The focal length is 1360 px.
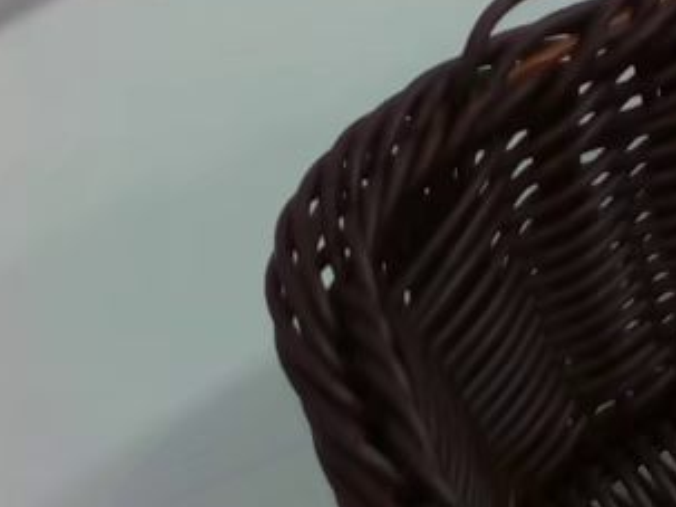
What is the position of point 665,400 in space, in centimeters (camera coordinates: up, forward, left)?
(-3.5, 32.3, -7.7)

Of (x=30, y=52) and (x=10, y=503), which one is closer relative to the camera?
(x=10, y=503)

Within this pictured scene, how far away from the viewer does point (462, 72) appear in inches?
10.73

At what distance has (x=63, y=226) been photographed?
0.379 meters

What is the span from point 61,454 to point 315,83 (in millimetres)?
126

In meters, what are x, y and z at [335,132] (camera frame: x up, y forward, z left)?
(0.033, 0.375, 0.001)

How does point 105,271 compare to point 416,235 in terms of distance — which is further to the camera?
point 105,271

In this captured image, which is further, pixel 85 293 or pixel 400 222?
pixel 85 293

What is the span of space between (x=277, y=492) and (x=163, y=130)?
12.0cm

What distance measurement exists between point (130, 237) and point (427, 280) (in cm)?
12.1

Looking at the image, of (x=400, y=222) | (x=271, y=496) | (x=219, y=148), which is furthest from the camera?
(x=219, y=148)

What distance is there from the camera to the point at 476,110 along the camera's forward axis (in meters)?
0.269

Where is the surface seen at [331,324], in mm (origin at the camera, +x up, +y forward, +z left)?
(-13, 247, 1)

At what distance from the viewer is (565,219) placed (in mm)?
289

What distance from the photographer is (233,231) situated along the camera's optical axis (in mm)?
365

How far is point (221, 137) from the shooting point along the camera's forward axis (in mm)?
383

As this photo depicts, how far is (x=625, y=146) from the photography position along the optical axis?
284mm

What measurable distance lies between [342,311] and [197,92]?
16.0cm

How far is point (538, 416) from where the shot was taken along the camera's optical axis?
1.028 feet

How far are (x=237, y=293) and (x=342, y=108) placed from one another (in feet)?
0.207

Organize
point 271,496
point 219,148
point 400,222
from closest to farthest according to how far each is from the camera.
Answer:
point 400,222
point 271,496
point 219,148

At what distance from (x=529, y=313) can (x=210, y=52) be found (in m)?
0.148

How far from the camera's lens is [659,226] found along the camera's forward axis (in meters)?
0.299
